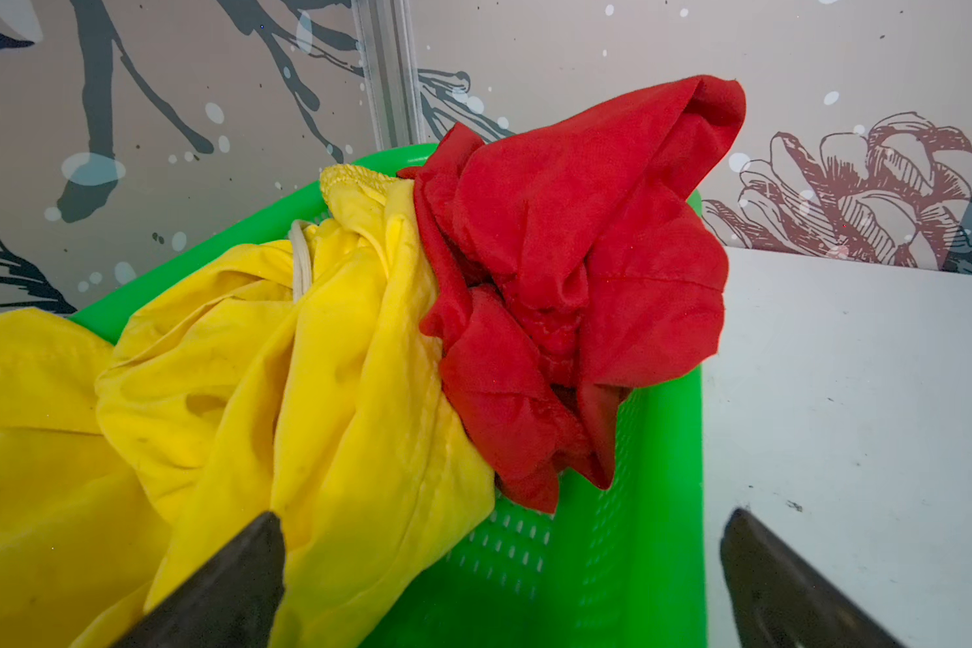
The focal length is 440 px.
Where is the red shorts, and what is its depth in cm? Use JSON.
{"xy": [574, 275], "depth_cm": 16.9}
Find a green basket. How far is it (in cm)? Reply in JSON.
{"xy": [668, 506], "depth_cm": 11.9}
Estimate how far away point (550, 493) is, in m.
0.174
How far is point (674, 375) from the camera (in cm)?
15.3
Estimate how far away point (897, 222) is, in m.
0.413
